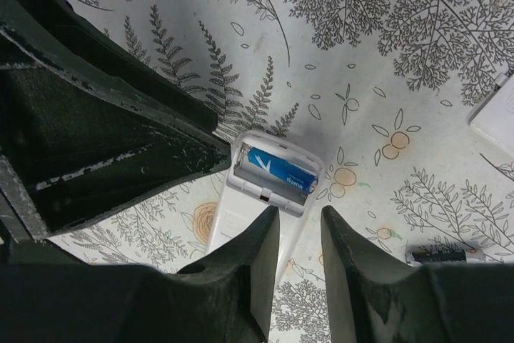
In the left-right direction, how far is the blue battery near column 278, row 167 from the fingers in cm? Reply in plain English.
It's 1.1 centimeters left.
